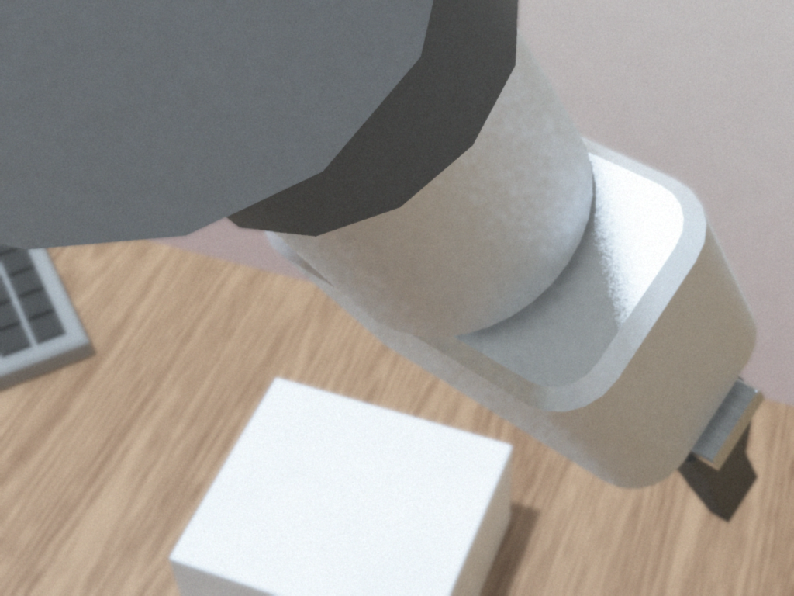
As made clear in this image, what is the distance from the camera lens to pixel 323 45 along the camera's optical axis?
13.3cm

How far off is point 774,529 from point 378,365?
217mm

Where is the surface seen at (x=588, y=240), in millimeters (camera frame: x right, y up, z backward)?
(34, 10, -243)

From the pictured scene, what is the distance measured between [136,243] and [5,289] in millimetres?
82

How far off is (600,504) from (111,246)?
0.325m

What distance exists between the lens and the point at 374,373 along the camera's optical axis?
71.1 centimetres

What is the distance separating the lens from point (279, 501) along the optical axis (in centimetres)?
58.6

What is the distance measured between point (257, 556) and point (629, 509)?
18.8 cm

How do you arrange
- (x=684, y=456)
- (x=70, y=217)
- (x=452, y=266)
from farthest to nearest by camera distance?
(x=684, y=456) → (x=452, y=266) → (x=70, y=217)

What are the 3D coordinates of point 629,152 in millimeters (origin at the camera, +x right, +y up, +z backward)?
(153, 96, -889)

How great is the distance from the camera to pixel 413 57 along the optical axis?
0.135m

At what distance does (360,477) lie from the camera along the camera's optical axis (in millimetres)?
593

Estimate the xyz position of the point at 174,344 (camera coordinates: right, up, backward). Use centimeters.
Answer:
(-12.1, -2.5, -73.2)

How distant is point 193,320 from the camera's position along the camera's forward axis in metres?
0.743

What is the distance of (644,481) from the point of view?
0.275m

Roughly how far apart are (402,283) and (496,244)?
0.055 ft

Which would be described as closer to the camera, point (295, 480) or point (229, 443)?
point (295, 480)

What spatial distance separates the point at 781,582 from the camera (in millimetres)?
615

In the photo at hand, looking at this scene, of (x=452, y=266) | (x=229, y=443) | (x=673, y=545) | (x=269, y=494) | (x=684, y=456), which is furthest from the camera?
(x=229, y=443)

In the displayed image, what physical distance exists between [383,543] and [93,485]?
176 mm

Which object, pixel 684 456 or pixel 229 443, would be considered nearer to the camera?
pixel 684 456

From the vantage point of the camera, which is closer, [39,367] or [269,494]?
[269,494]

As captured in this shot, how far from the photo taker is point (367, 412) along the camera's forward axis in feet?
2.026
